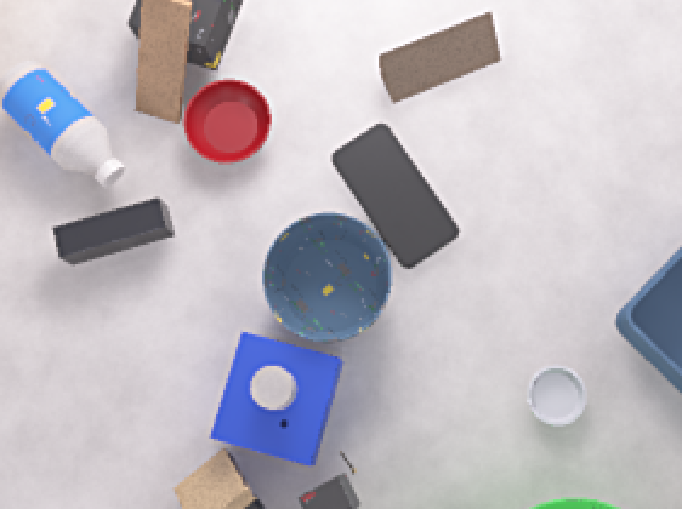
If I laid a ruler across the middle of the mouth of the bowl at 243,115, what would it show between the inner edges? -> 0.090 metres
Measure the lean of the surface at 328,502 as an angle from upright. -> 90°
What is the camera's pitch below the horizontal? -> 80°
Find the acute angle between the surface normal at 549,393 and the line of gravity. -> 1°
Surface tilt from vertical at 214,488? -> 44°
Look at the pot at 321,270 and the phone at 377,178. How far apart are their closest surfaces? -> 0.020 metres
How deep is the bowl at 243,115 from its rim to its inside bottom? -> 0.023 metres
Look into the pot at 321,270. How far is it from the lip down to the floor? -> 0.067 metres
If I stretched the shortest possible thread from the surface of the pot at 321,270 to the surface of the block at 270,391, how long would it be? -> 0.009 metres
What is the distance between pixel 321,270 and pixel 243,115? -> 0.196 metres
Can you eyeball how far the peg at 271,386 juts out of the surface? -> 0.045 metres
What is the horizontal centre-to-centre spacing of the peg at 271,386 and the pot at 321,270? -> 0.122 metres
